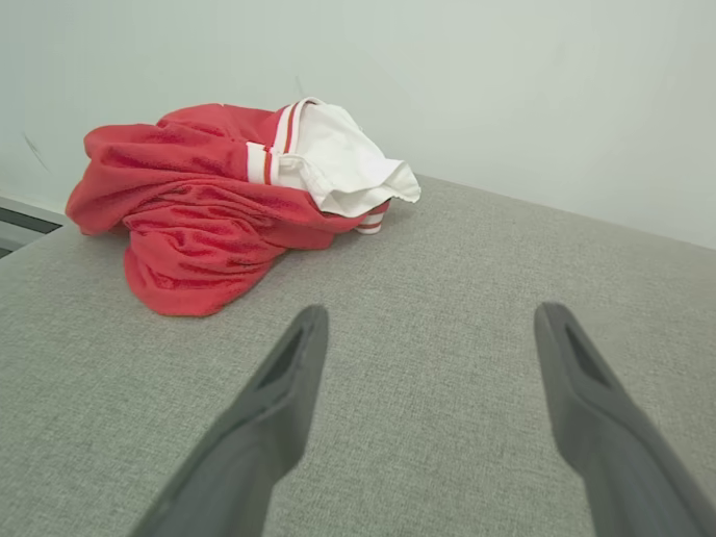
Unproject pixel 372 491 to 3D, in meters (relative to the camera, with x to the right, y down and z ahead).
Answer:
(0.006, 0.093, 0.204)

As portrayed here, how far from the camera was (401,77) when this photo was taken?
2.090 feet

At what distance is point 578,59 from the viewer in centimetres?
56.2

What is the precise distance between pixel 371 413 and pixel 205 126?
0.632ft

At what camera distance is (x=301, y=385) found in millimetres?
87

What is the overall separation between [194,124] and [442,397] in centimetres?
21.0

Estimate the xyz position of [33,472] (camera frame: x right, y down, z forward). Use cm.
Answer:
(-13.2, 8.4, 21.2)

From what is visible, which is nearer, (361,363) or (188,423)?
(188,423)

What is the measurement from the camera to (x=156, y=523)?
63 mm

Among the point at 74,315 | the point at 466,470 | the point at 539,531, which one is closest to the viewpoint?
the point at 539,531

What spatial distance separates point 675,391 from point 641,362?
24 mm

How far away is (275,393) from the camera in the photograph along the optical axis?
0.083 meters

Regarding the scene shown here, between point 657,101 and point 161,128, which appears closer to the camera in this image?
point 161,128

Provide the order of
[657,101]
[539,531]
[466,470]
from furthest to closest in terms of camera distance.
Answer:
1. [657,101]
2. [466,470]
3. [539,531]

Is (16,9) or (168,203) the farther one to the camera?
(16,9)

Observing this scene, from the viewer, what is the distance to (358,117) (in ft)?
2.213

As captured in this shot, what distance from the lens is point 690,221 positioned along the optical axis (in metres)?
0.588

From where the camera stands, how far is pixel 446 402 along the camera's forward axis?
23.9 centimetres

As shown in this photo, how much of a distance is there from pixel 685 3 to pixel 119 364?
62.2 centimetres

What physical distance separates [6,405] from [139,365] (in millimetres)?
57

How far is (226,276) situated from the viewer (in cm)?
28.9

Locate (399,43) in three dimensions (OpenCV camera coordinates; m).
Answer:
(0.051, -0.271, 0.621)

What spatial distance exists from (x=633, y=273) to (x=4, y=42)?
907 millimetres
